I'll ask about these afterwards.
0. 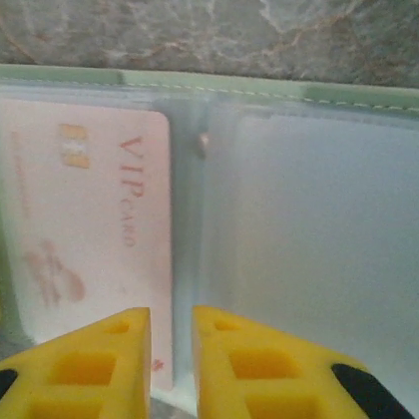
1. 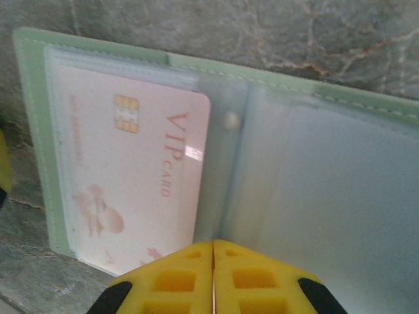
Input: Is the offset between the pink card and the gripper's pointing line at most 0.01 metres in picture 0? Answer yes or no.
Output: no
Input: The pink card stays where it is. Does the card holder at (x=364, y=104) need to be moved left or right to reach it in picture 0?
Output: left
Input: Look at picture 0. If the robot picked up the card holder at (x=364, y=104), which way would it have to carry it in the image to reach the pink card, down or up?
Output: down
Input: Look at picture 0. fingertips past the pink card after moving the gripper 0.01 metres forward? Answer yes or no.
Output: no
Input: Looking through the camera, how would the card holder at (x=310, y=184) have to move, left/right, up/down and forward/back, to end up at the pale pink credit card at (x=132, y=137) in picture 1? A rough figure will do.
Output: 0.06 metres to the left, 0.02 metres up and 0.02 metres forward
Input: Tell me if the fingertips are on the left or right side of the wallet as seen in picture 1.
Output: right
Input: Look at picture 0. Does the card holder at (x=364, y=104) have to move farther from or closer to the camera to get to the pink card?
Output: farther
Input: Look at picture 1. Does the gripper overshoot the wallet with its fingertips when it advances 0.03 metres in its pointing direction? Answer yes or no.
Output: yes
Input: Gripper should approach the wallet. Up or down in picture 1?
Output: up
